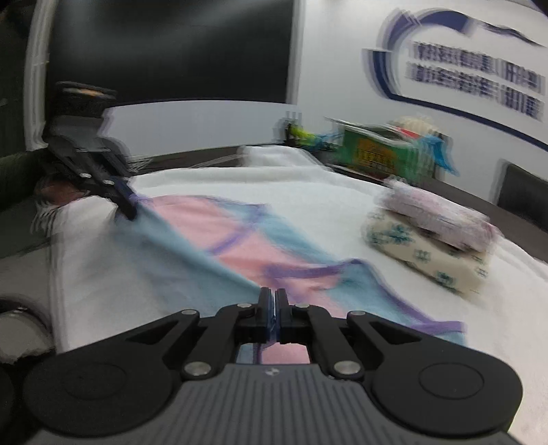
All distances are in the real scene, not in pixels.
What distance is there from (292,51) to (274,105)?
27.46 inches

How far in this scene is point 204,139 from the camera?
7.102ft

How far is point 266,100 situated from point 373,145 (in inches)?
82.46

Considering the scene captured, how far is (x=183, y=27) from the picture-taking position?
1.521m

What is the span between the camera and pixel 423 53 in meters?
1.751

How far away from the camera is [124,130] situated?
1.643 m

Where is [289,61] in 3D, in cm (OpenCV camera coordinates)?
(17.4, -186.9, 234.9)

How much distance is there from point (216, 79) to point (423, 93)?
199.7 centimetres

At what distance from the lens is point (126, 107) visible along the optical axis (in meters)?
1.575

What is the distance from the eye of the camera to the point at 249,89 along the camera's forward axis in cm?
222.1

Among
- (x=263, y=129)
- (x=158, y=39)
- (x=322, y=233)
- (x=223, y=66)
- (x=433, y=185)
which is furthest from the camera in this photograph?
(x=263, y=129)

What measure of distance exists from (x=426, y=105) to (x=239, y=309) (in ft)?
8.985

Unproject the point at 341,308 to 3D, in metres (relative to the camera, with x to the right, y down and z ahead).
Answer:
(0.065, 0.072, 0.230)

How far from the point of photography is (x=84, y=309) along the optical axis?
197mm

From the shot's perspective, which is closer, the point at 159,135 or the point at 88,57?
the point at 88,57

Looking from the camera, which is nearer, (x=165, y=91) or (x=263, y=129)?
(x=165, y=91)

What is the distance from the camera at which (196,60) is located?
175.5 cm

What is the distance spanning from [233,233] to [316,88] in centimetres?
286.2

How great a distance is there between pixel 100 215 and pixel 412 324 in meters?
0.469

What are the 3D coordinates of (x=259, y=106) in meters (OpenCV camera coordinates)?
(-0.137, -1.277, 2.388)

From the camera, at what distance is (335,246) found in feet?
1.094

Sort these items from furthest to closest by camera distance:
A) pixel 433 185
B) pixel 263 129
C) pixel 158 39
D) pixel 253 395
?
pixel 263 129 → pixel 158 39 → pixel 433 185 → pixel 253 395

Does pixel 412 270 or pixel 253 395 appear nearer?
pixel 253 395
